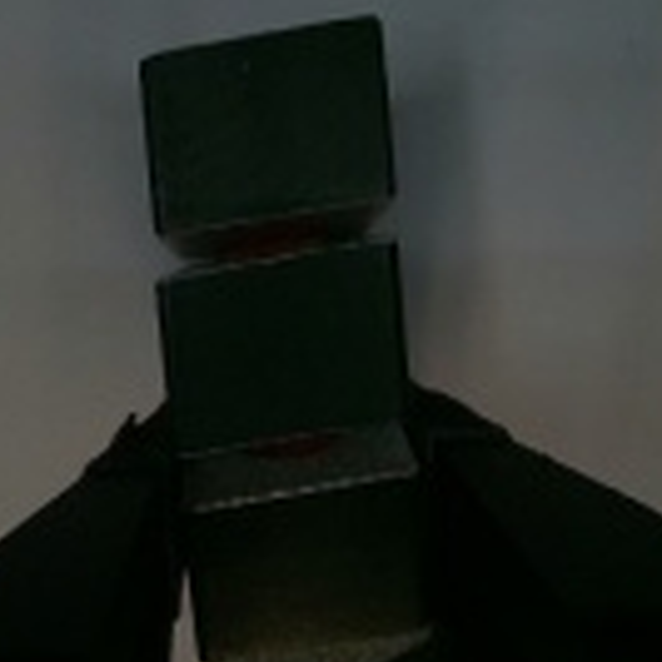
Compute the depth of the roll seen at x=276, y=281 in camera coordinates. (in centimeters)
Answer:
10.6 centimeters
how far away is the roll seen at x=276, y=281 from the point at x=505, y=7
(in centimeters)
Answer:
7.4 centimeters
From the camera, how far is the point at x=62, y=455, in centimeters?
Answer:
17.1 centimeters
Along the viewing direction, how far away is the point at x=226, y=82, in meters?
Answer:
0.106 meters
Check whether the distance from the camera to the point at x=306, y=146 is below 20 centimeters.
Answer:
yes
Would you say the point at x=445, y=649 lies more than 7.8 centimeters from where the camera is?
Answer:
yes
